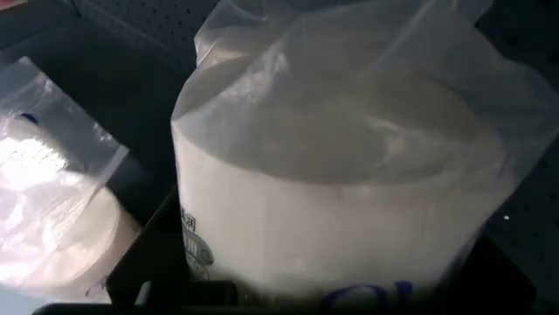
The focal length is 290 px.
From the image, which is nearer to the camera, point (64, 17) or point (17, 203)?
point (17, 203)

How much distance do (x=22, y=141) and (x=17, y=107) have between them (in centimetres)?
3.2

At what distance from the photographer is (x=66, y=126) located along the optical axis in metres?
0.21

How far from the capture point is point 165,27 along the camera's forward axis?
481mm

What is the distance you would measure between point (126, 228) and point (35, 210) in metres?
0.05

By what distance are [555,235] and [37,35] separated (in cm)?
83.8

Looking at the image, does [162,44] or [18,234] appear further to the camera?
[162,44]

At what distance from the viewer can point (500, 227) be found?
0.27 meters

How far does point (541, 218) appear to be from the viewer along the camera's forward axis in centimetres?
24.7

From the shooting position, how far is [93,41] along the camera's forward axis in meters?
0.56

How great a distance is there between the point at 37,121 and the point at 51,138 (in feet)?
0.06

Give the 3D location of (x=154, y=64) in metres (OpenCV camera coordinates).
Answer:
(-0.224, -0.173, 0.524)

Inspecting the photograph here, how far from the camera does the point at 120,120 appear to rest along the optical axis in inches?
17.43

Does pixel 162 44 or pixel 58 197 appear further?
pixel 162 44

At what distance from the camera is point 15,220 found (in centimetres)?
16.5

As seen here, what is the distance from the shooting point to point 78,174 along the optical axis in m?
0.19

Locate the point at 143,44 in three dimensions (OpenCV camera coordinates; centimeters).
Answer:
(-25.3, -21.9, 54.5)
